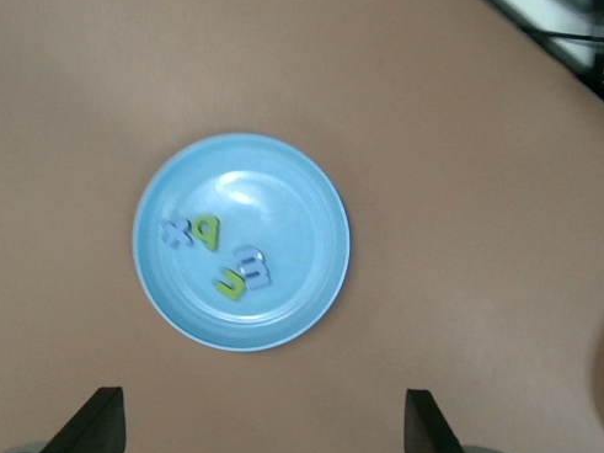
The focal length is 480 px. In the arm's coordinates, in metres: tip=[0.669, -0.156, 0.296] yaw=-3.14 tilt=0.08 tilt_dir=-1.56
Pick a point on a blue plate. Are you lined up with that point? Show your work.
Blue plate: at (242, 235)
Spot straight below the gripper: (284, 298)
Error right in the image ≈ -0.040 m
Error up in the image ≈ 0.060 m
Image right, in the arm's axes = (cos(yaw), sin(yaw)) = (cos(-3.14), sin(-3.14)) = (-1.000, -0.002)
Image up, in the arm's axes = (-sin(yaw), cos(yaw)) = (0.002, -1.000)
Move = error right * image right + error up * image up = -0.040 * (-1.000, -0.002) + 0.060 * (0.002, -1.000) = (0.040, -0.060) m
Target = tip + move = (0.669, -0.156) + (0.040, -0.060) = (0.709, -0.216) m
Length of the move = sqrt(0.040^2 + (-0.060)^2) = 0.072 m
Lined up (within 0.02 m)? 0.072 >= 0.02, so no
